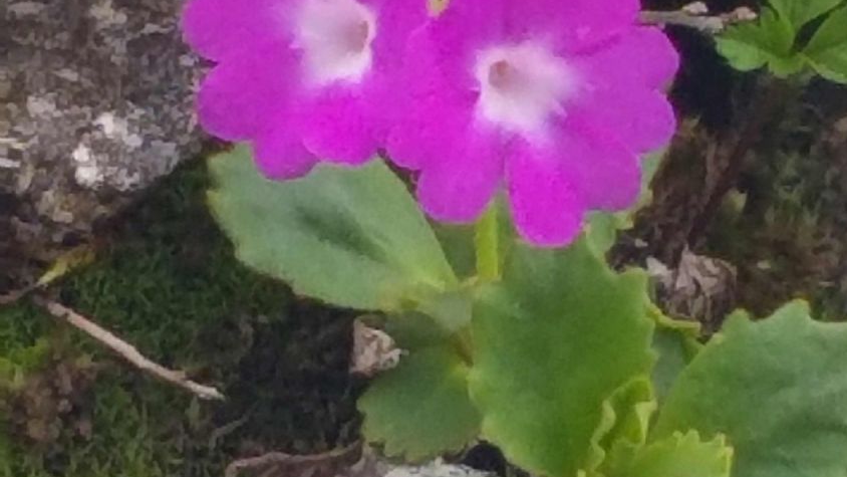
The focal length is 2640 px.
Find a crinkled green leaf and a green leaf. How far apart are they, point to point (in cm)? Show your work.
Crinkled green leaf: pixel (557, 353), depth ≈ 22.1 cm
Green leaf: pixel (330, 231), depth ≈ 23.6 cm
Gap in the image plane ≈ 2.2 cm
Depth gap = 23.6 - 22.1 = 1.5 cm
Distance = √(gap in the image plane² + depth gap²) = √(2.2² + 1.5²) = 2.7 cm
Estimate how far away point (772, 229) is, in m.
0.266
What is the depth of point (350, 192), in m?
0.239
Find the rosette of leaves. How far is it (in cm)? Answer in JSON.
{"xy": [569, 406], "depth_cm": 22.3}
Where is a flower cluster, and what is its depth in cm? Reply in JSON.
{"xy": [495, 28], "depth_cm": 19.8}
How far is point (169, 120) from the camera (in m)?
0.241
